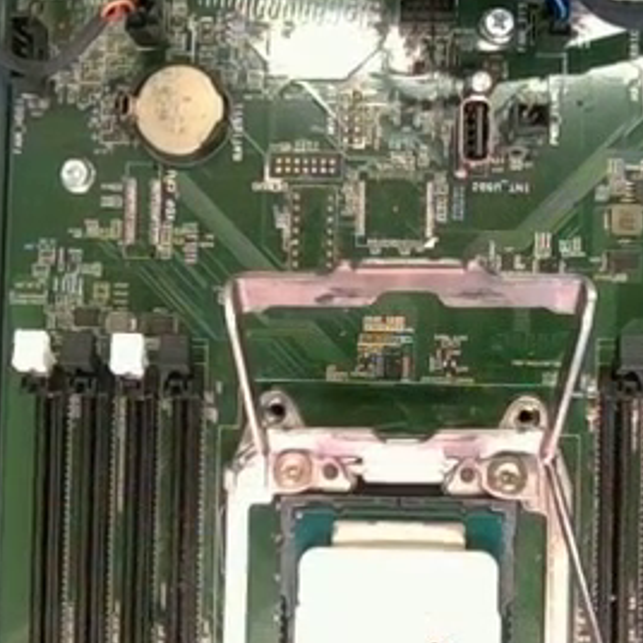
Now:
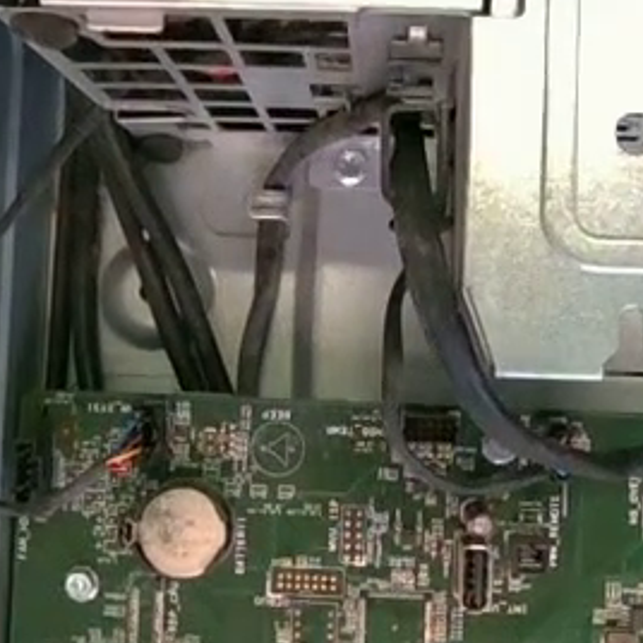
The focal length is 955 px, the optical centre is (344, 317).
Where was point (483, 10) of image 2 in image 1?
out of view
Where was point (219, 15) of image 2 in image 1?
out of view
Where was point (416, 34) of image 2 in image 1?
out of view
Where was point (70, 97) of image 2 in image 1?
out of view
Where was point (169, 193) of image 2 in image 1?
out of view
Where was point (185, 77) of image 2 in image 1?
out of view
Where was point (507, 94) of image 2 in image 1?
out of view
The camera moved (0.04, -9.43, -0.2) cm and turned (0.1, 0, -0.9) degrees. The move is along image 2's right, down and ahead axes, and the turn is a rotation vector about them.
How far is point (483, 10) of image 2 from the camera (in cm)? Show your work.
Same point in image 1: out of view, so can't triangulate
Estimated depth ≈ 14.2 cm
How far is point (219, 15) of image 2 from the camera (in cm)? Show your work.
Same point in image 1: out of view, so can't triangulate
Estimated depth ≈ 14.7 cm
